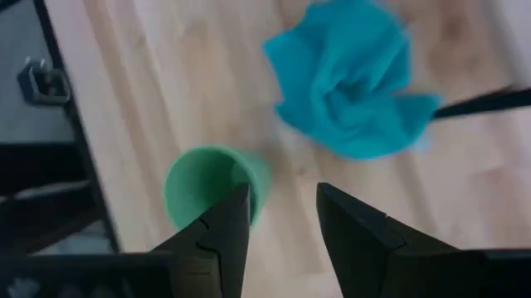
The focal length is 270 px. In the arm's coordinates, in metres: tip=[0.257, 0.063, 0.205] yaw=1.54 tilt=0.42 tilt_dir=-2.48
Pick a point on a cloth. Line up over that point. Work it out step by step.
Cloth: at (348, 79)
Spot straight below the gripper: (323, 156)
Error right in the picture ≈ 0.026 m
Error up in the picture ≈ 0.081 m
Picture right, in the arm's axes = (cos(yaw), sin(yaw)) = (cos(1.54), sin(1.54)) = (0.031, 1.000)
Picture up, in the arm's axes = (-sin(yaw), cos(yaw)) = (-1.000, 0.031)
Move = error right × picture right + error up × picture up = 0.026 × (0.031, 1.000) + 0.081 × (-1.000, 0.031) = (-0.080, 0.029) m
Target = tip + move = (0.257, 0.063) + (-0.080, 0.029) = (0.177, 0.092) m
Length of the move = √((-0.080)² + 0.029²) = 0.085 m
Lined up before moving (within 0.02 m)? 0.085 ≥ 0.02, so no
